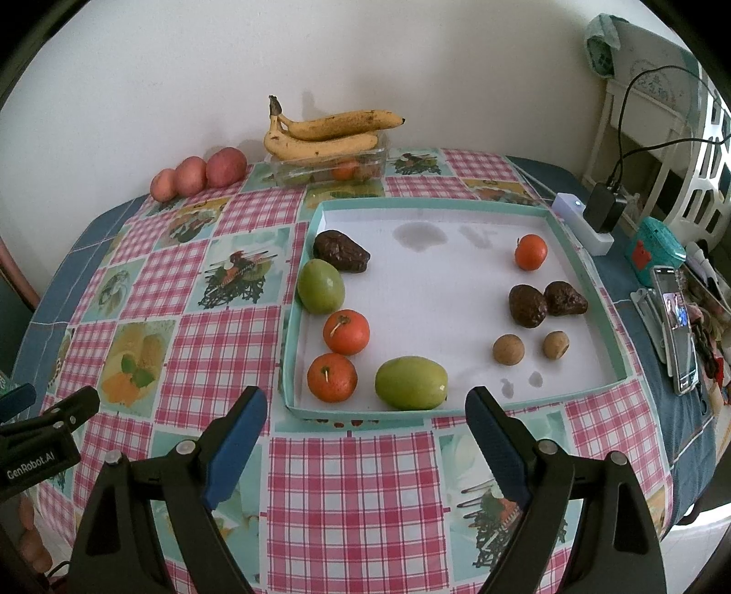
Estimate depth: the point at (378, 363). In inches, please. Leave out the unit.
8.6
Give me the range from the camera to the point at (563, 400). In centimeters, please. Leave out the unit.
18.3
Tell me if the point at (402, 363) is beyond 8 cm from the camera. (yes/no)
yes
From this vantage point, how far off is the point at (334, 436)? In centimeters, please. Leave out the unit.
19.1
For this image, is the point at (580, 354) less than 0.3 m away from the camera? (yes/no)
yes
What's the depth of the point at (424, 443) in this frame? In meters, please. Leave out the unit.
0.184
